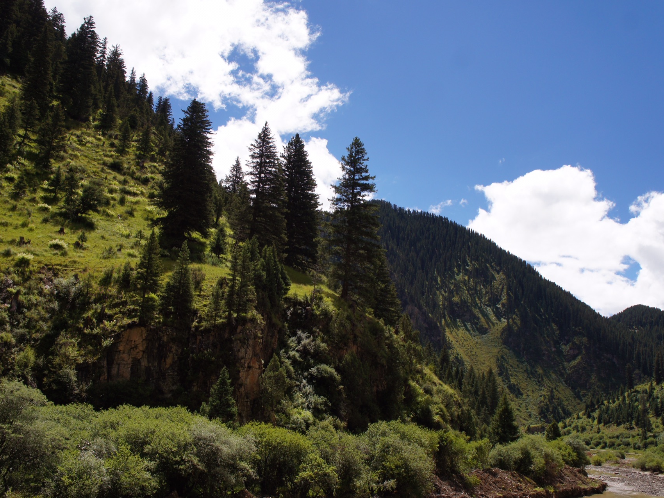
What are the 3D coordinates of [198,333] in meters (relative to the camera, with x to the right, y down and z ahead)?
(-7.51, 4.73, 20.24)

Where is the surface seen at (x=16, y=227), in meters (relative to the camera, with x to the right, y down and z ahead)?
(-24.68, -1.69, 28.07)

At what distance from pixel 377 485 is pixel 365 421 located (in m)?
6.02

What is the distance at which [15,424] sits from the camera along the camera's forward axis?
1130cm

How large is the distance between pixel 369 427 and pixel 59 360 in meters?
16.5

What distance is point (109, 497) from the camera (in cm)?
1188

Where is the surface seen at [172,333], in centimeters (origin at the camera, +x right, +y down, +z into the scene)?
(-875, 461, 1972)

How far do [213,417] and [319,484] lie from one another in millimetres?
5718

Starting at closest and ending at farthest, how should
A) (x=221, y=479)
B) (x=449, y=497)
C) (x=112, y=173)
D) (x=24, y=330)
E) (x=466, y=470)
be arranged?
1. (x=221, y=479)
2. (x=24, y=330)
3. (x=449, y=497)
4. (x=466, y=470)
5. (x=112, y=173)

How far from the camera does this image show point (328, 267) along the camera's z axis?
35.7 meters

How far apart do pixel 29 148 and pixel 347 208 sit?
132ft

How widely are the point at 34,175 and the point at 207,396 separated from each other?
1431 inches

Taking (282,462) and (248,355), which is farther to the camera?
(248,355)

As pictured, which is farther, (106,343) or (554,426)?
(554,426)

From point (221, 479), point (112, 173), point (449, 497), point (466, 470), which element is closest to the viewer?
point (221, 479)

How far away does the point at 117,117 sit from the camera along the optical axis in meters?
67.7

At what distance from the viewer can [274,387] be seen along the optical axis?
65.2ft

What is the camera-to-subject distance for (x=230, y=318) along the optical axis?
21208 millimetres

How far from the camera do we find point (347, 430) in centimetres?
2312

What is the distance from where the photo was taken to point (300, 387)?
75.8 ft

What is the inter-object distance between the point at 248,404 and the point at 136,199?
35417mm

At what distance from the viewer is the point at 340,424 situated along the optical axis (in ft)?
73.1

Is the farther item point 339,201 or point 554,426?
point 554,426
